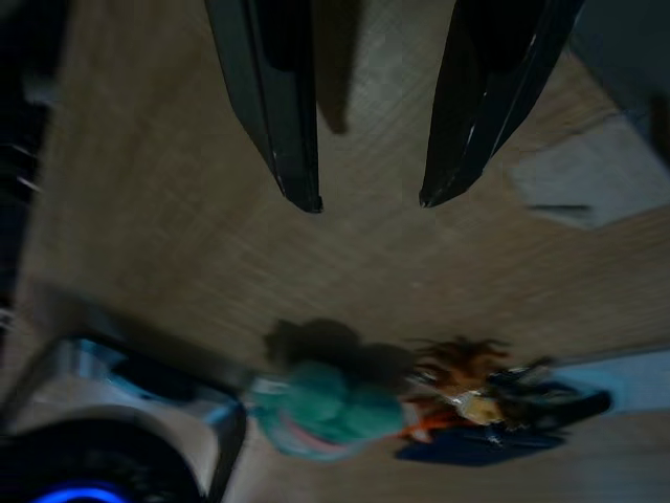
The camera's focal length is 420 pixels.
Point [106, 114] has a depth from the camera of 13.0 centimeters.
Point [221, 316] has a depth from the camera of 21.6 centimeters.
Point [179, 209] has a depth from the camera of 15.8 centimeters.
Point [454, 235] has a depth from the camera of 15.2 centimeters.
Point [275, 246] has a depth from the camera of 17.0 centimeters.
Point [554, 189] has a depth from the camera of 12.7 centimeters.
